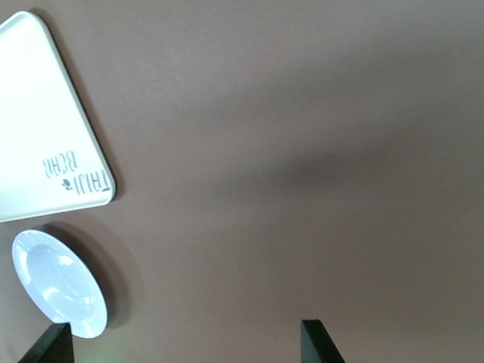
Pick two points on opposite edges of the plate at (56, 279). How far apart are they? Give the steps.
Physical span ≈ 21.7 cm
Edges: (19, 233), (99, 333)
Span in pixels = √((99 − 19)² + (333 − 233)²) = 128 px
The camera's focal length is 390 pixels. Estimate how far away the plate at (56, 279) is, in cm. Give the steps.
Distance from the camera = focal length × physical span ÷ span in pixels = 390 × 21.7 ÷ 128 = 66.1 cm
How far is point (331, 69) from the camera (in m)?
0.33
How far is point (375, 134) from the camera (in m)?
0.33
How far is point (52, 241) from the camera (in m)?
0.62
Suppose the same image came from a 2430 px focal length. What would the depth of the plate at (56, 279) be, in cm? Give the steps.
Distance from the camera = focal length × physical span ÷ span in pixels = 2430 × 21.7 ÷ 128 = 412.0 cm
